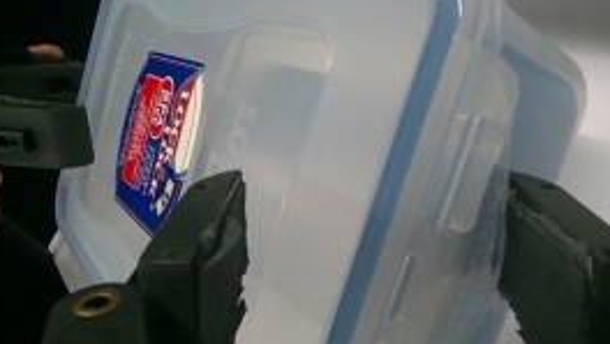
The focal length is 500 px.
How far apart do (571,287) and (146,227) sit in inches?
5.33

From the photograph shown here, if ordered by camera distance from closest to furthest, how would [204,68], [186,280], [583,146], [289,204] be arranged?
[186,280] < [289,204] < [583,146] < [204,68]

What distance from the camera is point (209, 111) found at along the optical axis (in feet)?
0.511

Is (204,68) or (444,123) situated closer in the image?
(444,123)

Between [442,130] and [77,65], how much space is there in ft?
0.720

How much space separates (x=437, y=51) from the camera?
7.8cm

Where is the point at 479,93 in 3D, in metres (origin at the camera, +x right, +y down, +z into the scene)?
(0.027, -0.012, 0.078)

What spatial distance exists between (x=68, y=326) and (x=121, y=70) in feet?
0.531

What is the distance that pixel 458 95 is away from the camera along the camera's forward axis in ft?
0.251

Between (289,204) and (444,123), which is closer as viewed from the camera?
(444,123)

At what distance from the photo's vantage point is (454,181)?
0.078 m

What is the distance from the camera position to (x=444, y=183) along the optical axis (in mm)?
78

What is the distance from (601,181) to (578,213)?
70 mm

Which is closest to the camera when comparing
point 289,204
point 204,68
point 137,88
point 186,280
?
point 186,280

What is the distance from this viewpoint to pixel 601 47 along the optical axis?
6.03 inches

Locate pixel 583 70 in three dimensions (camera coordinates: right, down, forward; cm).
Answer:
(8.8, -3.2, 15.4)

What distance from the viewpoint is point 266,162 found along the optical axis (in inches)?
4.56

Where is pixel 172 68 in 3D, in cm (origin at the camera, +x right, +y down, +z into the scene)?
(-4.6, -3.6, 17.8)

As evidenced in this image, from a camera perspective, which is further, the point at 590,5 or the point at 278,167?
the point at 590,5

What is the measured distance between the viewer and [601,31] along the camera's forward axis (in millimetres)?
155

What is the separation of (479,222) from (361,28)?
0.145ft

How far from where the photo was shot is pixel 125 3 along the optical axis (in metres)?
0.214

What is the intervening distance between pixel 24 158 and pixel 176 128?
0.226ft
